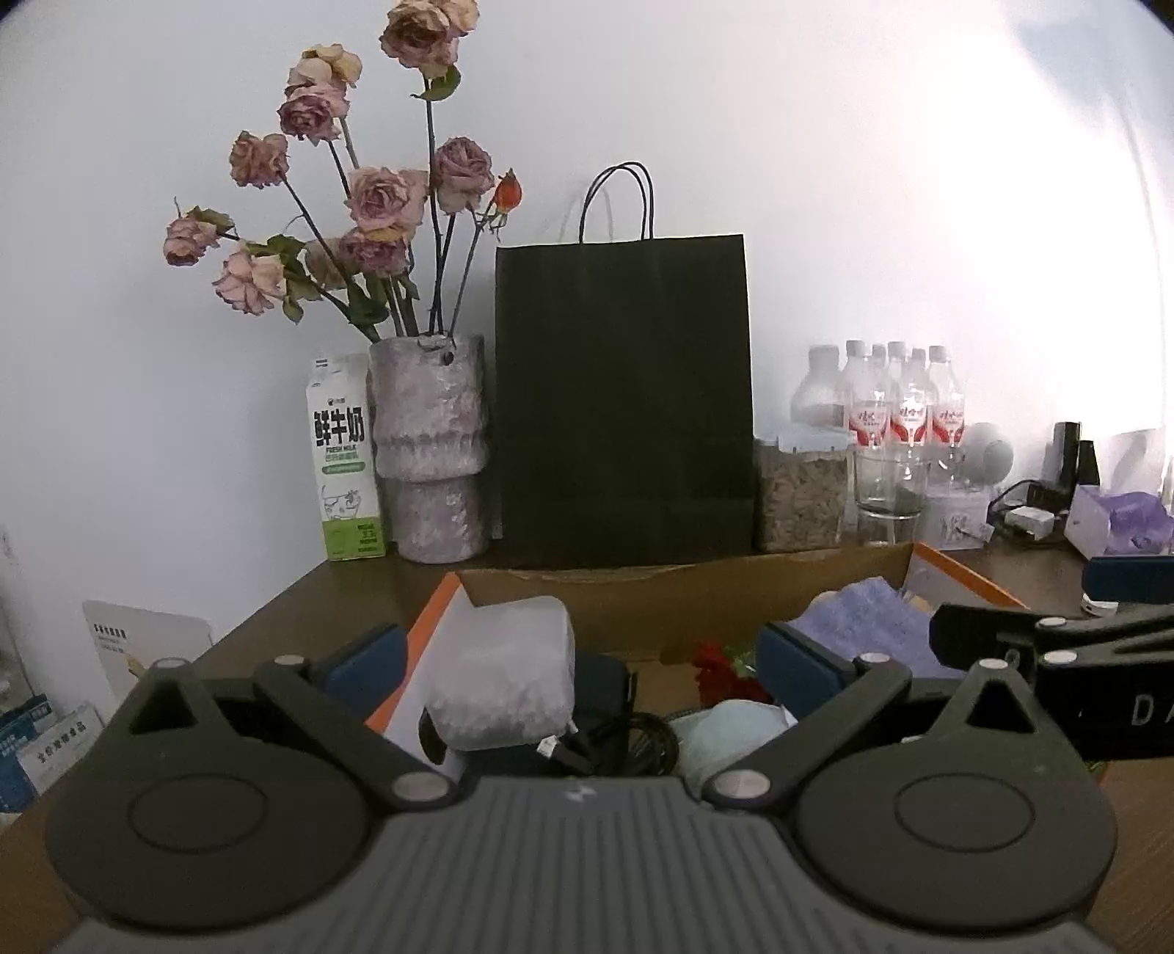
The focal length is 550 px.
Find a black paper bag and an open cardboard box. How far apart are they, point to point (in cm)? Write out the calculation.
Black paper bag: pixel (624, 396), depth ~ 53.0 cm
Open cardboard box: pixel (660, 594), depth ~ 35.1 cm
Offset in the image plane ~ 16.0 cm
Depth offset = 53.0 - 35.1 = 17.9 cm
Distance = sqrt(offset in the image plane**2 + depth offset**2) = sqrt(16.0**2 + 17.9**2) = 24.0 cm
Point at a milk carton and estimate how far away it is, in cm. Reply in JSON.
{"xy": [345, 477], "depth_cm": 58.3}
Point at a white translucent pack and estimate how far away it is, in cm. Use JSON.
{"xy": [506, 671], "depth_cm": 24.5}
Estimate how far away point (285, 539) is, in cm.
71.4
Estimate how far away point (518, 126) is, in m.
0.573
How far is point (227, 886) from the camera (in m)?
0.035
